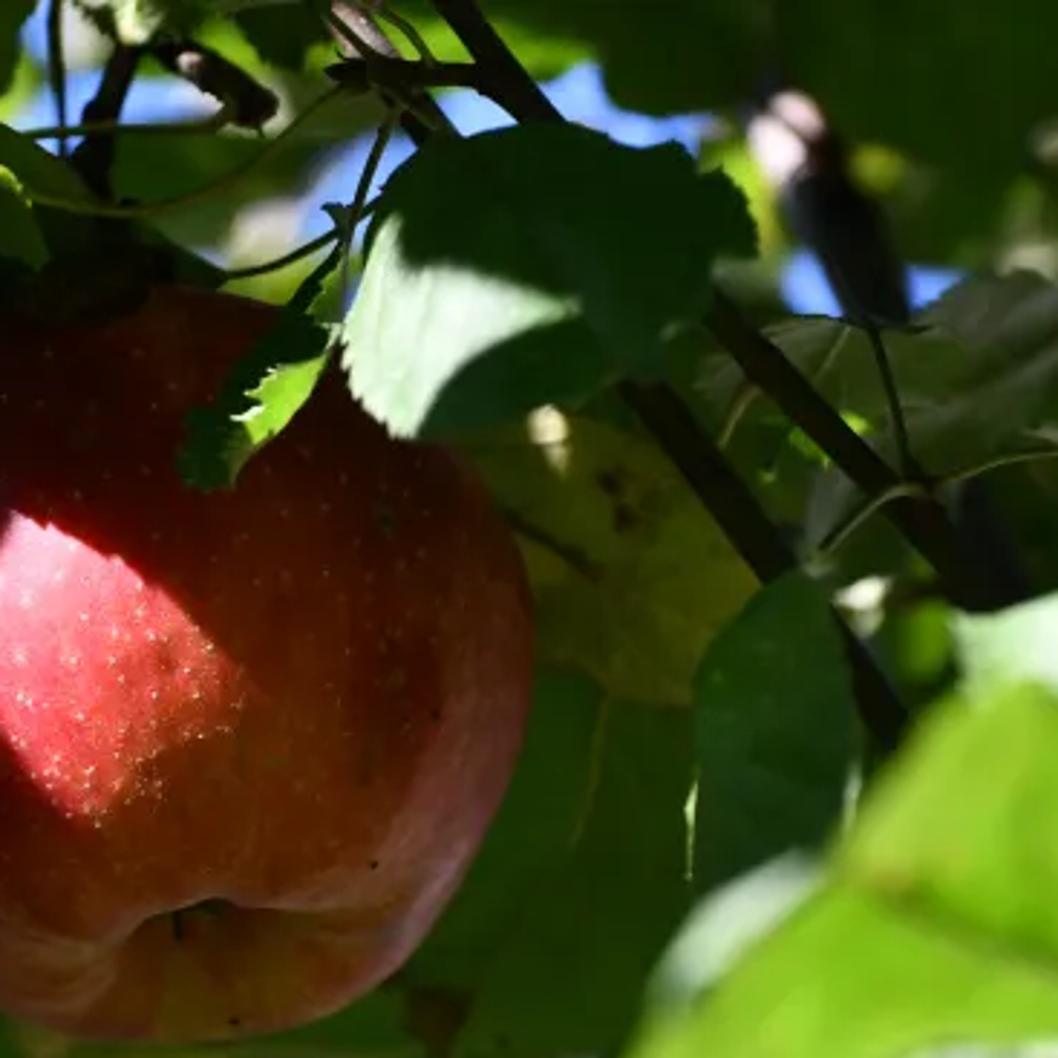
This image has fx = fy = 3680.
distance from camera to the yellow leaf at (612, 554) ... 436 millimeters
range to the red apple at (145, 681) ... 381 millimeters
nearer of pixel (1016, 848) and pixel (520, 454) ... Pixel (1016, 848)
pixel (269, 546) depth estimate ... 385 millimeters
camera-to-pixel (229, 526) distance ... 385 millimeters
